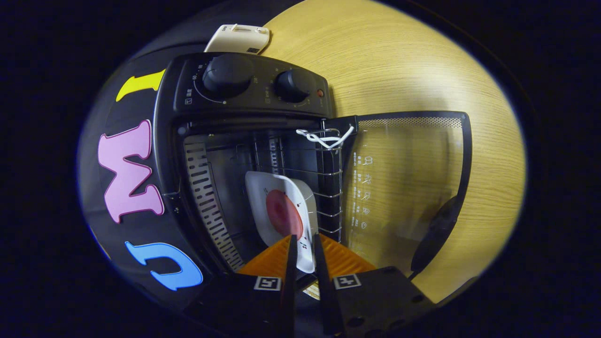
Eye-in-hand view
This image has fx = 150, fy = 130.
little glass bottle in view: No.
measured distance the point at x=291, y=225 to the white plate seen at x=263, y=192: 7.1 centimeters.
farther from viewpoint the point at x=173, y=202 vs the point at x=338, y=104: The point at x=338, y=104.
pixel of the oven door: x=408, y=188
the point at x=381, y=176 ↔ the point at x=209, y=113 distance: 18.0 centimeters.
